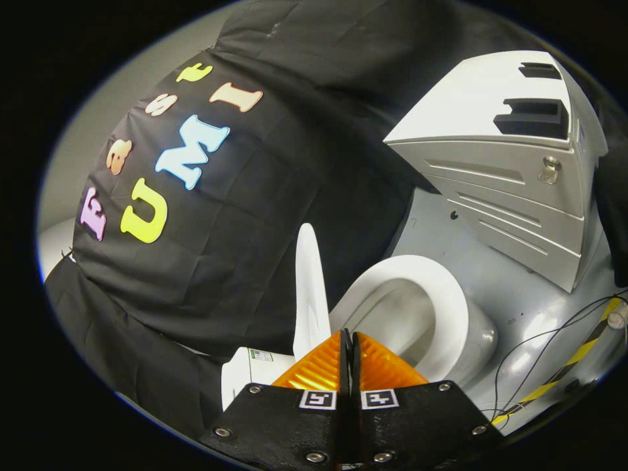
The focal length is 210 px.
- What's the extra depth of point <388, 190> beyond point <190, 264>, in centimetres? Format: JSON
- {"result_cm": 18.5}
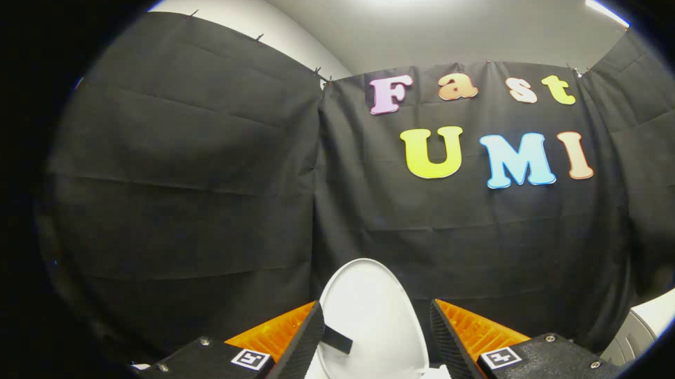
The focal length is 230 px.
- What's the extra depth of point <307, 121> beyond point <513, 130>, in centimetres? Format: JSON
- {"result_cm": 51.2}
